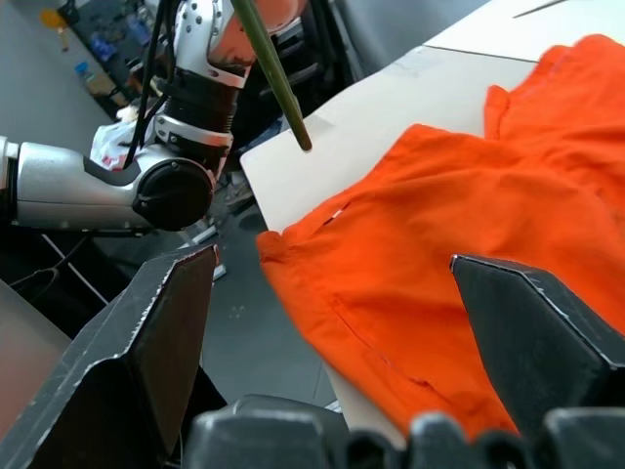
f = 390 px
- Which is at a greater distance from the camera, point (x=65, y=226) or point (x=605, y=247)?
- Measured from the camera, the farther of point (x=65, y=226) and point (x=605, y=247) is point (x=65, y=226).
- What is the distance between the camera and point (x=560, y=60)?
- The photo places point (x=560, y=60) at a depth of 38.0 cm.
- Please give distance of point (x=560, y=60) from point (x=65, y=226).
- From point (x=560, y=60) to point (x=65, y=226) it is 48.3 cm.
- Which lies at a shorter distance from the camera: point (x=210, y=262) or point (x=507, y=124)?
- Between point (x=210, y=262) and point (x=507, y=124), the one closer to the camera is point (x=210, y=262).
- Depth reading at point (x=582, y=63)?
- From the lens, point (x=582, y=63) is about 35.8 cm away.
